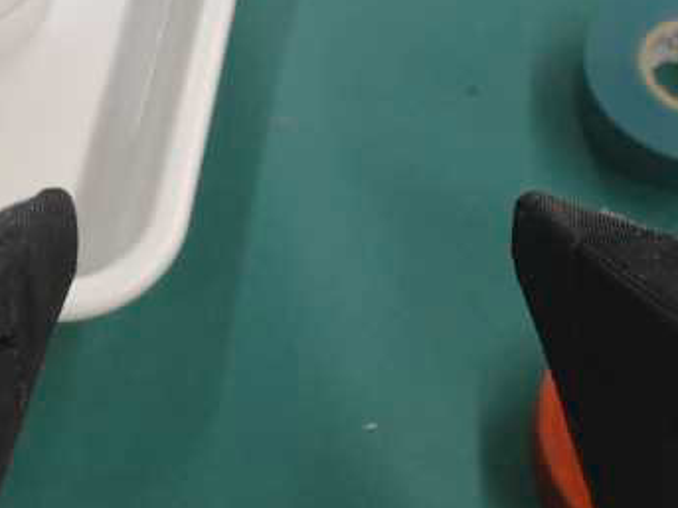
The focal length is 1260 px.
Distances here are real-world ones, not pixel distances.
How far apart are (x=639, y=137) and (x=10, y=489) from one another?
0.674 feet

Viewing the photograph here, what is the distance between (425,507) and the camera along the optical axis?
13.35 inches

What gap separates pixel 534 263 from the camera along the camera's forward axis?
158 millimetres

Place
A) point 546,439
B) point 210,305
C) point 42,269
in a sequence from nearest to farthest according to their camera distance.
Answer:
point 42,269
point 546,439
point 210,305

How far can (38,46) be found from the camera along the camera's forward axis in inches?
15.82

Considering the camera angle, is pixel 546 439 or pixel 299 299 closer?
pixel 546 439

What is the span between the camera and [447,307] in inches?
14.44

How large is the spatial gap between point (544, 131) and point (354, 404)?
0.11 metres

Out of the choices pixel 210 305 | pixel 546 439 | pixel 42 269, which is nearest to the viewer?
pixel 42 269

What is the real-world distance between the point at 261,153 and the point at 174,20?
0.180 ft

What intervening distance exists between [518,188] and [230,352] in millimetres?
103

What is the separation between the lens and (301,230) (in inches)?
14.82

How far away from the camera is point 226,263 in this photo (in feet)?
1.21

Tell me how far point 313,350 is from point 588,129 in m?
0.11

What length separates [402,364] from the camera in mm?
358

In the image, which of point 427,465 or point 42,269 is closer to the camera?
point 42,269

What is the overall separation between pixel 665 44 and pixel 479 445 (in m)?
0.14

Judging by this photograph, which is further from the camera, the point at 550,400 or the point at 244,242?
the point at 244,242

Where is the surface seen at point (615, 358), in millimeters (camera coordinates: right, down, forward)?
(29, 11, 134)

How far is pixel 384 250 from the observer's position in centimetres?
37.5

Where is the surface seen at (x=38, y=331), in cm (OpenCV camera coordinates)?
(-3.6, 0.9, 15.1)

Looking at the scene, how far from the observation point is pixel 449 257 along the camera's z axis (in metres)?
0.38

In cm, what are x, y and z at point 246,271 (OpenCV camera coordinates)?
(-2.7, 0.5, 36.9)
